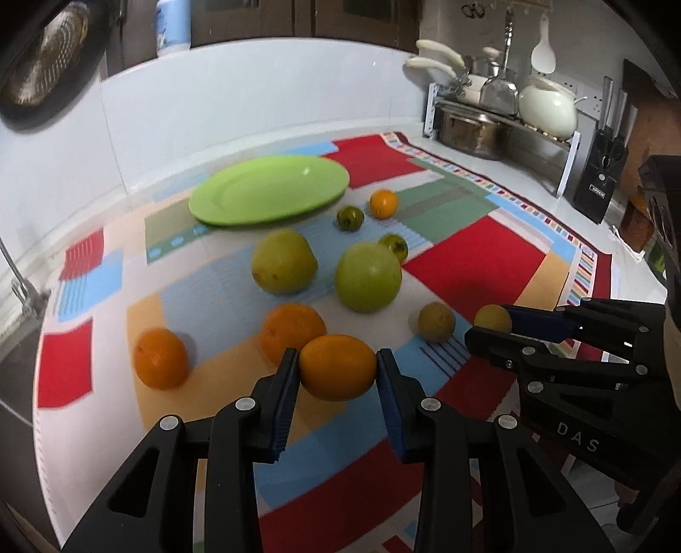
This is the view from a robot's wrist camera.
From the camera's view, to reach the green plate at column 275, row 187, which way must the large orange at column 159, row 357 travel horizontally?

Right

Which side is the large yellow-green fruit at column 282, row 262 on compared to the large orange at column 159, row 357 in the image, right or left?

Right

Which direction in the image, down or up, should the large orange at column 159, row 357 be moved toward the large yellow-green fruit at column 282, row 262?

Up

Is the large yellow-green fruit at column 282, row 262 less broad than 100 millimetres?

Yep

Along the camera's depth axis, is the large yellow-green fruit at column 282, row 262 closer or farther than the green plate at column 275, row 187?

Closer

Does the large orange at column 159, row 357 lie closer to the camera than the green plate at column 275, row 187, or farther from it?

Closer

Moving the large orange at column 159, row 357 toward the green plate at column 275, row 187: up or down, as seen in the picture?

Up

